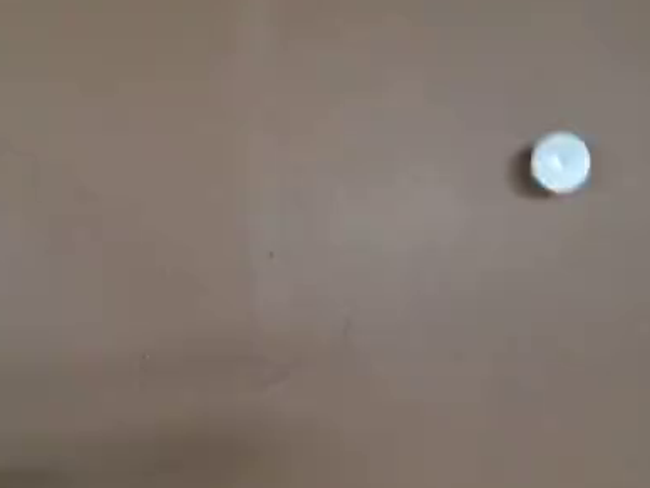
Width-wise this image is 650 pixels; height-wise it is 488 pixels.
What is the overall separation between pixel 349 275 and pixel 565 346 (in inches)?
8.44

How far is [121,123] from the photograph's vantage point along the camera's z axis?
0.620 meters

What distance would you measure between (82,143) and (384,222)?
0.975 feet

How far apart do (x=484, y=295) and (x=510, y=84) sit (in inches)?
7.84

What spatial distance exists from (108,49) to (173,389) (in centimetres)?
33.1

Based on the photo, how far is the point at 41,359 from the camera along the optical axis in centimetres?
60.6

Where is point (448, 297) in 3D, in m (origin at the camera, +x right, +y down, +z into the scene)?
(0.116, 0.052, 0.617)

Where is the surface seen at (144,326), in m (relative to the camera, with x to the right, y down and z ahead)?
(-0.173, 0.079, 0.610)

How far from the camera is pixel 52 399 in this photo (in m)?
0.604

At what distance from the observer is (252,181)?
24.39 inches

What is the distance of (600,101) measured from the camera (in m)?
0.630

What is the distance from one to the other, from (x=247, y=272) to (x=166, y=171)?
0.402 feet

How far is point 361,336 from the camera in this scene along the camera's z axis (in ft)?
2.012

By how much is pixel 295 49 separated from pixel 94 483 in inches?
18.07

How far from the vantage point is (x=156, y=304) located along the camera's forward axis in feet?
2.006

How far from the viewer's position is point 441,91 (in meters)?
0.628

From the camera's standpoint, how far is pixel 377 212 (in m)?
0.620

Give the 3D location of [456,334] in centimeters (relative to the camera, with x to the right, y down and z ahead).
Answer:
(12.4, 8.6, 61.5)
